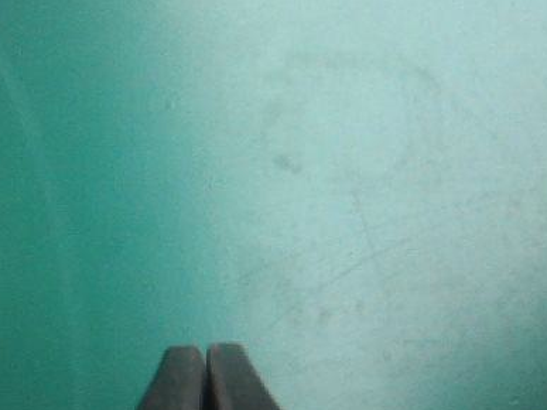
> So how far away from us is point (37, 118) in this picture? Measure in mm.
approximately 374mm
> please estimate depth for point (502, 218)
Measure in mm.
approximately 360mm
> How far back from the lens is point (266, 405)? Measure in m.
approximately 0.094m
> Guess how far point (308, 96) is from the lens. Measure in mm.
approximately 382mm
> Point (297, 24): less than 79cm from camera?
yes
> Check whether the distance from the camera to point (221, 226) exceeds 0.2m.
yes
